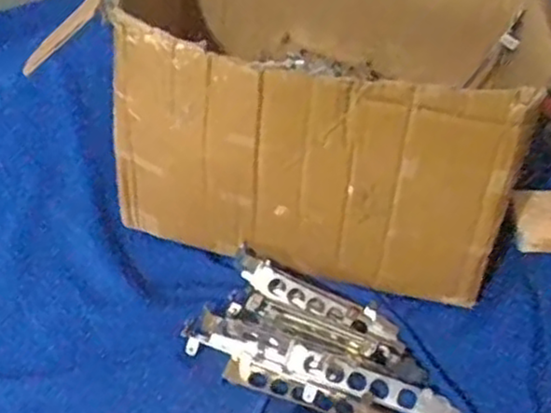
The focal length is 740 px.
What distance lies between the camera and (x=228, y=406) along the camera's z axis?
1.625 feet

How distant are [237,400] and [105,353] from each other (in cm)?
10.2

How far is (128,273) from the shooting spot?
1.903 feet

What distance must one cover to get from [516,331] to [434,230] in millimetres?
106

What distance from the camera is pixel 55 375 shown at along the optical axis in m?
0.51

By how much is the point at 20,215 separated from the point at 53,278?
0.254 feet

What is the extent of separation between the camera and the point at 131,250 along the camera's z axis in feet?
1.97

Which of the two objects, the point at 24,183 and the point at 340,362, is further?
the point at 24,183

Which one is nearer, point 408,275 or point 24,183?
point 408,275

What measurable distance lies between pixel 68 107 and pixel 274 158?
0.893 feet

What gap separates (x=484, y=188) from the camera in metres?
0.50

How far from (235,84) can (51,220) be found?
0.23 m

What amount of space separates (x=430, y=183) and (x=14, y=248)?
33.1 centimetres

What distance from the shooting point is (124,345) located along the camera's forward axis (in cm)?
52.9

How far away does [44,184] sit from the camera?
2.097 ft

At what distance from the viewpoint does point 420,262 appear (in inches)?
21.56

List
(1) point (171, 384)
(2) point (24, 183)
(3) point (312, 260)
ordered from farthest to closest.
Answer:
(2) point (24, 183) > (3) point (312, 260) > (1) point (171, 384)

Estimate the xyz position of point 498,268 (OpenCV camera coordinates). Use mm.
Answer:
(180, 50, 604)

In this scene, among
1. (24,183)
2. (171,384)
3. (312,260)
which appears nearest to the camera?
(171,384)

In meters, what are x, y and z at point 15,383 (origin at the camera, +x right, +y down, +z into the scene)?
(-0.178, 0.121, 0.506)

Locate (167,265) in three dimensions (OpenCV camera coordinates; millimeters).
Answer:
(-86, 47, 589)

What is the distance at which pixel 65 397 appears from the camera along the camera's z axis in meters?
0.50

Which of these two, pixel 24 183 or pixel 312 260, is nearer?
pixel 312 260
